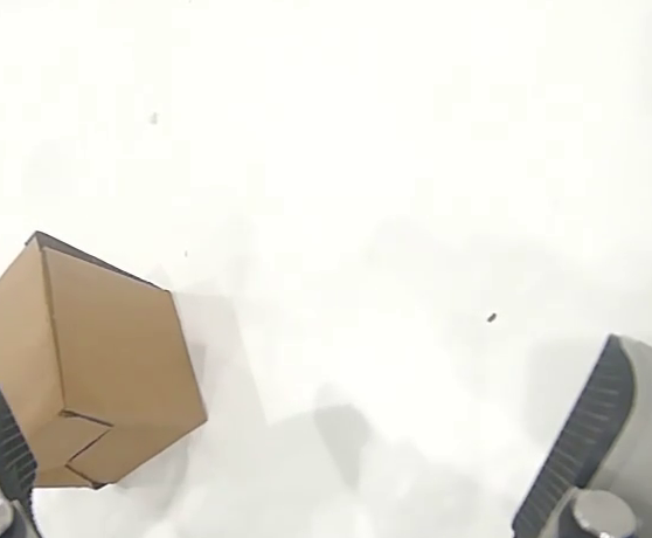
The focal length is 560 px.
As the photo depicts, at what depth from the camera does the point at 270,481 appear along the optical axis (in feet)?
0.78

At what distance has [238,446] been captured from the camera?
0.824ft

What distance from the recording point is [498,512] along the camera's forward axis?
7.34 inches

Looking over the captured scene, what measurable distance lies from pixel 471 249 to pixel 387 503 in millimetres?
101

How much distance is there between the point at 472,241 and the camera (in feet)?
0.73

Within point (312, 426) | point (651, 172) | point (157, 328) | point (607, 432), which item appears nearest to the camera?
point (607, 432)

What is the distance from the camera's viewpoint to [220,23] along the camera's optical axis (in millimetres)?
348

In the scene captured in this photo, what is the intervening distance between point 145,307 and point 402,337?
0.433 feet

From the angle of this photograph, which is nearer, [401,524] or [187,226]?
[401,524]

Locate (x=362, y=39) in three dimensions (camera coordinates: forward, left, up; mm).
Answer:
(281, -21, 109)

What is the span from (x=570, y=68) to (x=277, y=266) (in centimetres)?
13.9

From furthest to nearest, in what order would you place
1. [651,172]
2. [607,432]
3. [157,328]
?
[157,328] → [651,172] → [607,432]

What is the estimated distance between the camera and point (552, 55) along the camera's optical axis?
0.23 metres

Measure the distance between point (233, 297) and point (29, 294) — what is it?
0.10 meters

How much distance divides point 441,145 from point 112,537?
0.831 feet

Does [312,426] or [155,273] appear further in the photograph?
[155,273]

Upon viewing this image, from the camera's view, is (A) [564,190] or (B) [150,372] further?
(B) [150,372]

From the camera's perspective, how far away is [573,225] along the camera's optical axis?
204 millimetres

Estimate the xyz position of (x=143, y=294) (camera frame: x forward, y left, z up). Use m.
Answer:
(0.283, 0.088, -0.011)

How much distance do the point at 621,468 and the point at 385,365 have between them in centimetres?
14.9

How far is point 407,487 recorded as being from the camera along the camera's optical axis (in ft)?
0.67

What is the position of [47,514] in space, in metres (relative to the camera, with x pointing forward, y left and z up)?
(0.312, 0.164, -0.147)

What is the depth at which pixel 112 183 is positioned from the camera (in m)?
0.37
